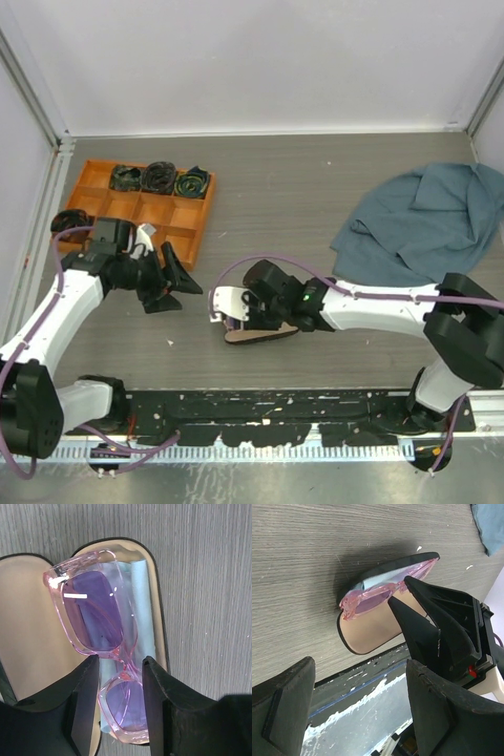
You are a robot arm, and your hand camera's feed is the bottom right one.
> How far is the sunglasses at (371, 598) from me, looking through this camera?
~0.267 m.
> In this wrist-cam shot, is the sunglasses at (371, 598) on the left or the right side of the fingers?
Right.
